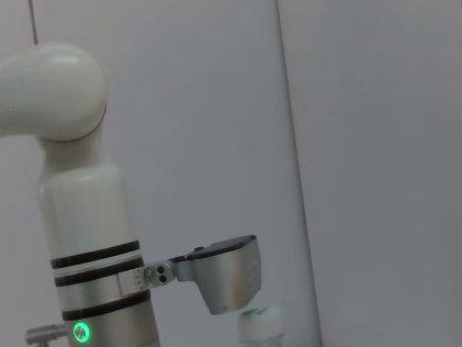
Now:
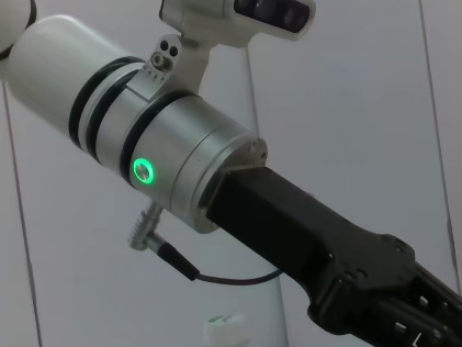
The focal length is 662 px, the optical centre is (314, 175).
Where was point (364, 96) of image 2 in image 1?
[402, 86]
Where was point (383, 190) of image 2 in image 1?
[420, 182]
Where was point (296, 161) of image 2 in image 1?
[331, 153]
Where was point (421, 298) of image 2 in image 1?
moved
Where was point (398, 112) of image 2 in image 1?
[437, 102]
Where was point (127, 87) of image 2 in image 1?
moved
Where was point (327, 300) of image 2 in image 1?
moved
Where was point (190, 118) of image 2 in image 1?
moved
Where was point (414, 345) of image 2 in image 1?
moved
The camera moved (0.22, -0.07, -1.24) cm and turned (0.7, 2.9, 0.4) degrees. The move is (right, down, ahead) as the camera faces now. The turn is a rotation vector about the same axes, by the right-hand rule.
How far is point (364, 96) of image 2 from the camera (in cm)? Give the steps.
Same point in image 1: (402, 86)
Lens distortion: small
With the camera's turn undone = (402, 86) rotated by (-0.7, -2.9, -0.4) degrees = (367, 94)
Disparity in x = 367 - 364 = 3 px, too small to triangulate
Depth: about 79.3 cm
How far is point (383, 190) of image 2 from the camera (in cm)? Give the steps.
Same point in image 1: (420, 182)
Lens distortion: small
With the camera's turn undone = (420, 182) rotated by (-0.7, -2.9, -0.4) degrees = (386, 189)
Disparity in x = 386 - 383 = 3 px, too small to triangulate
Depth: about 78.2 cm
